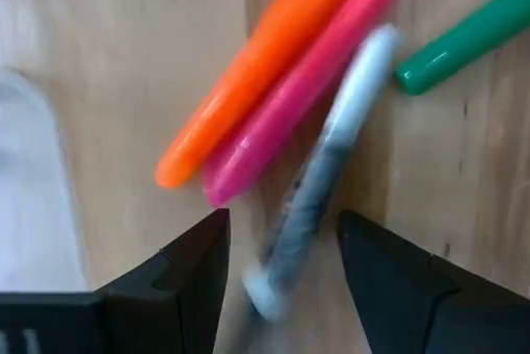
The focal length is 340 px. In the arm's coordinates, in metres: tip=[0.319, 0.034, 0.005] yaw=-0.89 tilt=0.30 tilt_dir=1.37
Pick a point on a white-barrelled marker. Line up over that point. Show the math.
White-barrelled marker: at (326, 157)
Spot straight below the gripper: (292, 229)
Error right in the picture ≈ 0.011 m
Error up in the picture ≈ 0.025 m
Picture right, in the arm's axes = (cos(yaw), sin(yaw)) = (cos(-0.89), sin(-0.89)) = (0.629, -0.777)
Picture up, in the arm's axes = (-sin(yaw), cos(yaw)) = (0.777, 0.629)
Move = error right × picture right + error up × picture up = 0.011 × (0.629, -0.777) + 0.025 × (0.777, 0.629) = (0.026, 0.007) m
New position = tip + move = (0.319, 0.034) + (0.026, 0.007) = (0.345, 0.041) m
Distance to move = √(0.026² + 0.007²) = 0.027 m
Lined up already (within 0.02 m)? 0.027 ≥ 0.02, so no
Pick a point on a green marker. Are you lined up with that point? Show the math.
Green marker: at (488, 26)
Spot straight below the gripper: (292, 229)
Error right in the picture ≈ 0.051 m
Error up in the picture ≈ 0.058 m
Picture right, in the arm's axes = (cos(yaw), sin(yaw)) = (cos(-0.89), sin(-0.89)) = (0.629, -0.777)
Picture up, in the arm's axes = (-sin(yaw), cos(yaw)) = (0.777, 0.629)
Move = error right × picture right + error up × picture up = 0.051 × (0.629, -0.777) + 0.058 × (0.777, 0.629) = (0.077, -0.003) m
New position = tip + move = (0.319, 0.034) + (0.077, -0.003) = (0.396, 0.031) m
Distance to move = √(0.077² + (-0.003)²) = 0.077 m
Lined up (within 0.02 m)? 0.077 ≥ 0.02, so no
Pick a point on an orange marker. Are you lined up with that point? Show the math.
Orange marker: at (249, 73)
Spot straight below the gripper: (292, 229)
Error right in the picture ≈ -0.011 m
Error up in the picture ≈ 0.049 m
Picture right, in the arm's axes = (cos(yaw), sin(yaw)) = (cos(-0.89), sin(-0.89)) = (0.629, -0.777)
Picture up, in the arm's axes = (-sin(yaw), cos(yaw)) = (0.777, 0.629)
Move = error right × picture right + error up × picture up = -0.011 × (0.629, -0.777) + 0.049 × (0.777, 0.629) = (0.031, 0.039) m
New position = tip + move = (0.319, 0.034) + (0.031, 0.039) = (0.350, 0.073) m
Distance to move = √(0.031² + 0.039²) = 0.050 m
Lined up (within 0.02 m)? 0.050 ≥ 0.02, so no
